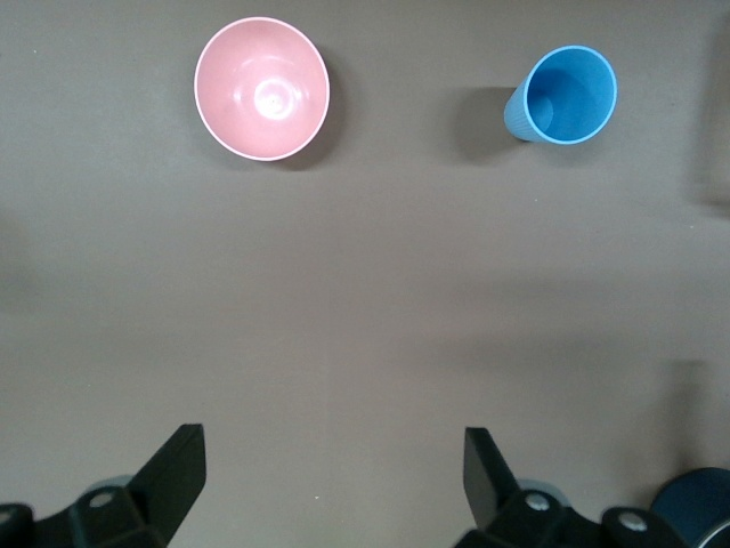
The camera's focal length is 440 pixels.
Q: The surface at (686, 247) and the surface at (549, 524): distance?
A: It comes to 53.9 cm.
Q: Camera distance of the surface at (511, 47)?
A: About 47.3 cm.
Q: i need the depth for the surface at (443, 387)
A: About 55.1 cm from the camera.
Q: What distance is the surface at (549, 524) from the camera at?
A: About 9.6 cm from the camera.
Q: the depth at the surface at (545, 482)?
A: 57.5 cm.
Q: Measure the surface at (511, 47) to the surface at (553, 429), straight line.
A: Estimated: 45.9 cm.
